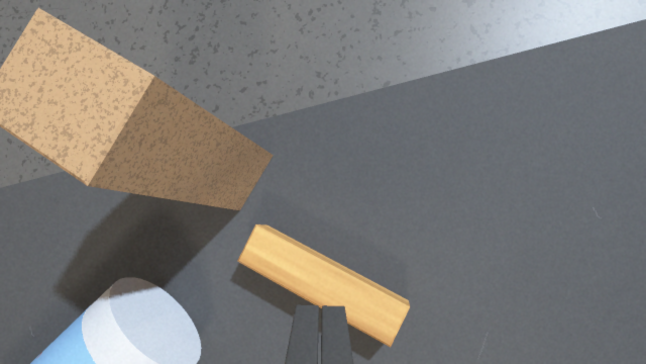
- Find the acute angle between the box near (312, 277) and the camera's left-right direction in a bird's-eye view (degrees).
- around 27 degrees
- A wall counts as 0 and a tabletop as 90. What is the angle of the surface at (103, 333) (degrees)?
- around 76 degrees
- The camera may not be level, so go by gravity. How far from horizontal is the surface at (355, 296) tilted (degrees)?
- around 0 degrees
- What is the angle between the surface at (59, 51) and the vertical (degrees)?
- around 90 degrees
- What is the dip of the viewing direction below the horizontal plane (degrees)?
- around 78 degrees
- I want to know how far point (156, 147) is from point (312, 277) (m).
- around 0.087 m
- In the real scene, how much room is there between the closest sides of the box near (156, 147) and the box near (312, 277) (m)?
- around 0.015 m
